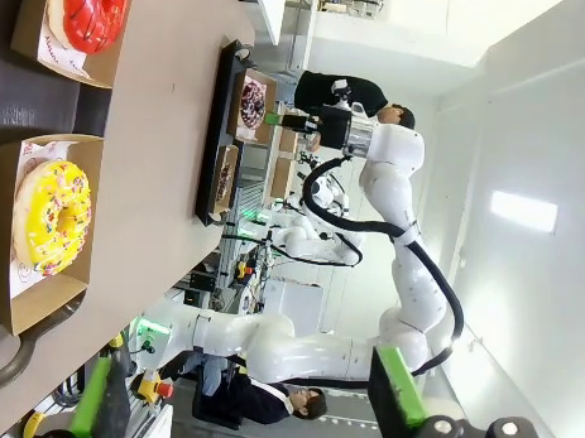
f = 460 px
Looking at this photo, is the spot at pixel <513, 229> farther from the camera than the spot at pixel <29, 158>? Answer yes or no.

yes

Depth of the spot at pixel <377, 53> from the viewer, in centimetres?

Approximately 362 cm.

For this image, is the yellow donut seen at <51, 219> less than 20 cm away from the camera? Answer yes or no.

no

